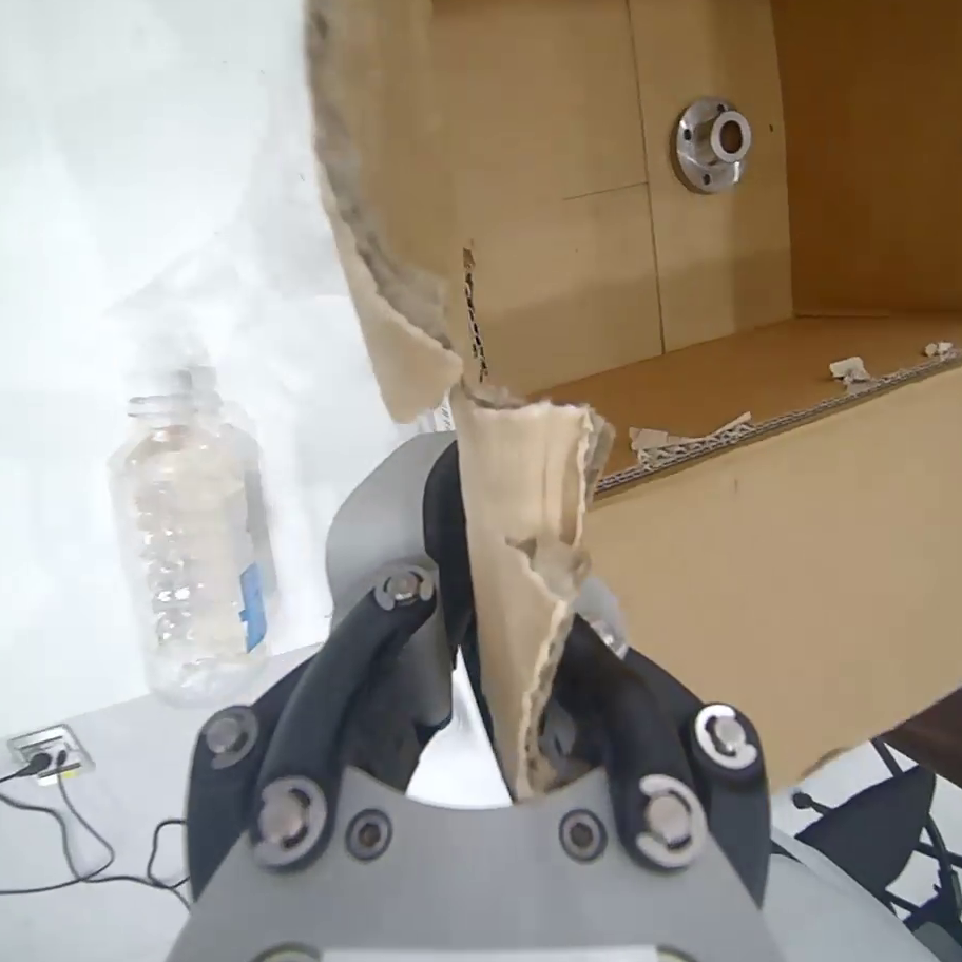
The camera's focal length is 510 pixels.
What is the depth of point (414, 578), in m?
0.095
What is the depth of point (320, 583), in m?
0.337
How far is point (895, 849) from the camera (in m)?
1.114
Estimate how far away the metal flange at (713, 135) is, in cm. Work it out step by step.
Actual size ≈ 6.0 cm
Edges: (694, 191), (725, 101)
Apparent size = √((725 - 694)² + (191 - 101)²) = 95 px
Distance = focal length · actual size / apparent size = 510 · 6.0 / 95 = 32.2 cm
